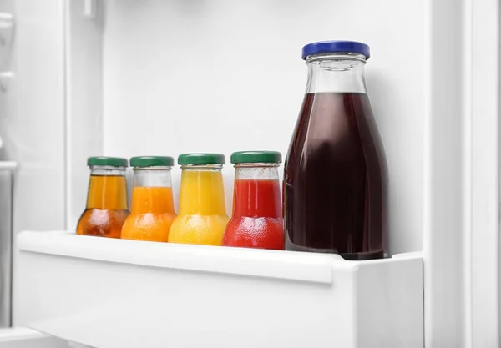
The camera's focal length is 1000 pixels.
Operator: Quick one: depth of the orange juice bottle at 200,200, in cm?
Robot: around 91.2cm
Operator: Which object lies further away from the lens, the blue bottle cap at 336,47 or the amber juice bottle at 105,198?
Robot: the amber juice bottle
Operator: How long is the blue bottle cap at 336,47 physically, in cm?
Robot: around 5.5cm
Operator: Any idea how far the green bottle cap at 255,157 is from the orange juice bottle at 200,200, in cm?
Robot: around 8.5cm
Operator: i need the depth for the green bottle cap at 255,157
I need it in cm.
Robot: around 85.6cm
